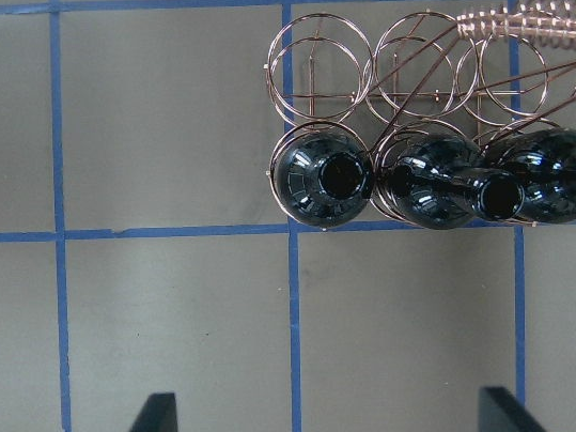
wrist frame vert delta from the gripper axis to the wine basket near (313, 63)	Up by 7.3 inches
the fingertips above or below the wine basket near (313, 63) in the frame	Below
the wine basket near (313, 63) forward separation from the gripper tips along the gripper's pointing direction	14.6 inches
